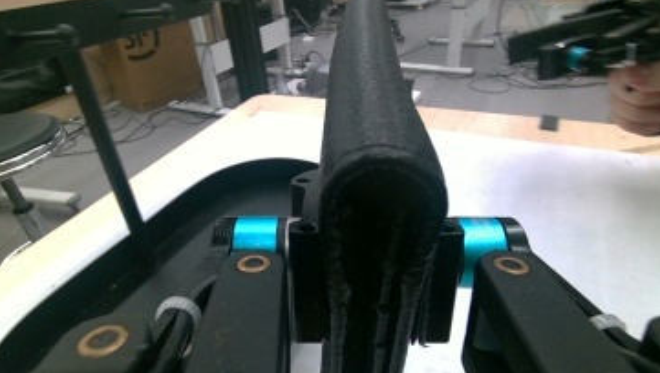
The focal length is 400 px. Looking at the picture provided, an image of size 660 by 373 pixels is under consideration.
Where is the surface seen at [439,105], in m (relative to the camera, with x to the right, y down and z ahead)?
(0.593, -0.439, 2.168)

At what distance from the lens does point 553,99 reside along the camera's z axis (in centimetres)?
213.1

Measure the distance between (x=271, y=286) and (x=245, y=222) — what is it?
27 mm

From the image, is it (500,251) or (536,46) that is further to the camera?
(536,46)

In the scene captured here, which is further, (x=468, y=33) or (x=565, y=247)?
(x=468, y=33)

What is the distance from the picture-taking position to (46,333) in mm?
251

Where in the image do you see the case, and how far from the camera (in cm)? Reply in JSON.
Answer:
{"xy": [381, 189], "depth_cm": 6.1}

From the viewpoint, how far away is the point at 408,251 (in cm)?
6.5

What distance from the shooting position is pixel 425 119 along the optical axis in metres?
0.54

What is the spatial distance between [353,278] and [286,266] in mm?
14

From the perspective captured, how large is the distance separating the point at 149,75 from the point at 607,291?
99.19 inches

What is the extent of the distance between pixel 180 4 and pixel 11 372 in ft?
0.84

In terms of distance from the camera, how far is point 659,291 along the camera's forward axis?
0.26 meters

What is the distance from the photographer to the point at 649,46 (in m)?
0.28

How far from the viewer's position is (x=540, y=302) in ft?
0.21

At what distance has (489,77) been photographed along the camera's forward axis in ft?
8.07

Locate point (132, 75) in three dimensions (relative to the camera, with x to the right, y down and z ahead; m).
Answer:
(-1.131, -0.632, 2.270)

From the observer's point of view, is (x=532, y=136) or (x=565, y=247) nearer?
(x=565, y=247)
